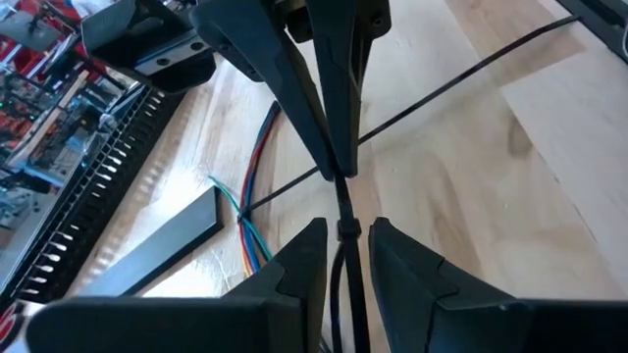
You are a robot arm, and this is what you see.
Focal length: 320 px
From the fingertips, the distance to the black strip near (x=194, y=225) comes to 22.3 cm.
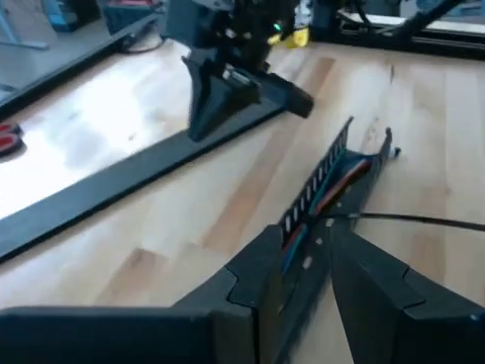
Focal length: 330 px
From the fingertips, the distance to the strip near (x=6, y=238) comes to 33.4 cm.
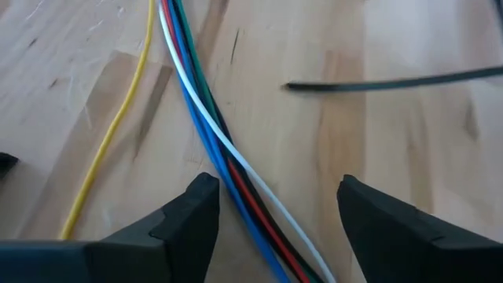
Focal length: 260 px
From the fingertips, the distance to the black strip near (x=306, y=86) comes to 5.6 cm.
